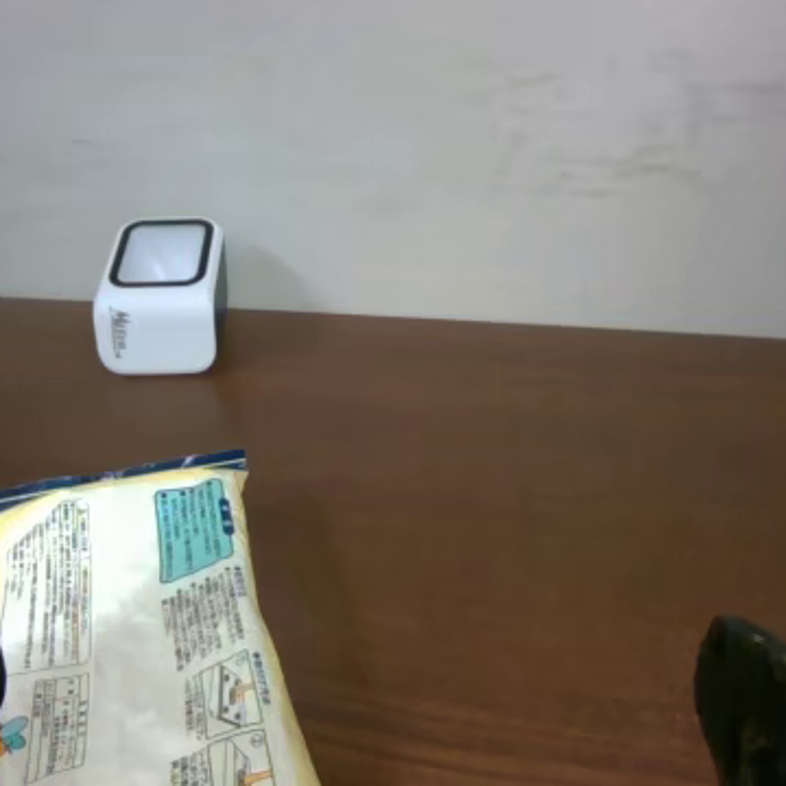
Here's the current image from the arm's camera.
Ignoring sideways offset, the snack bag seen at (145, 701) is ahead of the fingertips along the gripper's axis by 0.112 m.
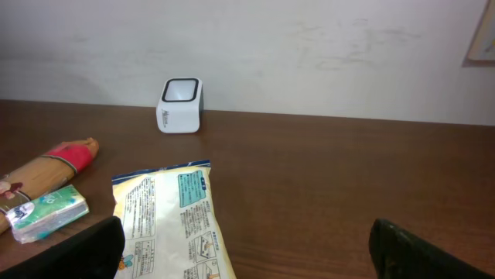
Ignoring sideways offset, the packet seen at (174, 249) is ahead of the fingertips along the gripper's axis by 0.112 m.
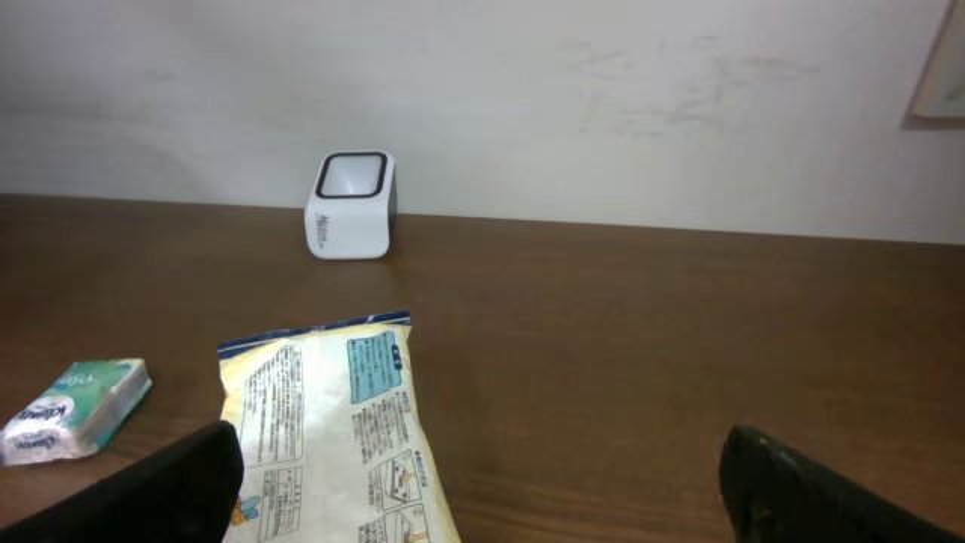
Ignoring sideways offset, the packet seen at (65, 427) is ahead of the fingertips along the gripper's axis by 0.148 m.
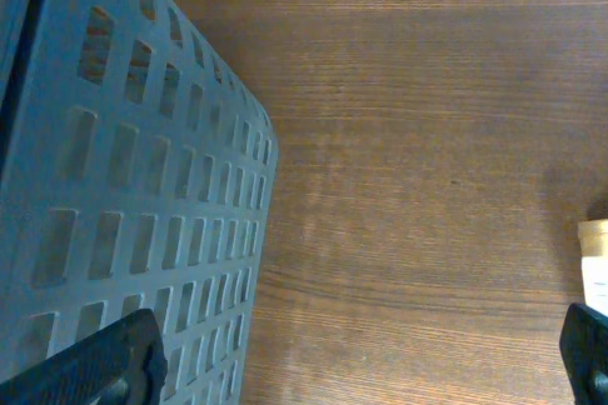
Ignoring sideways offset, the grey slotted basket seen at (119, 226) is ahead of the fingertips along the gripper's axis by 0.073 m.
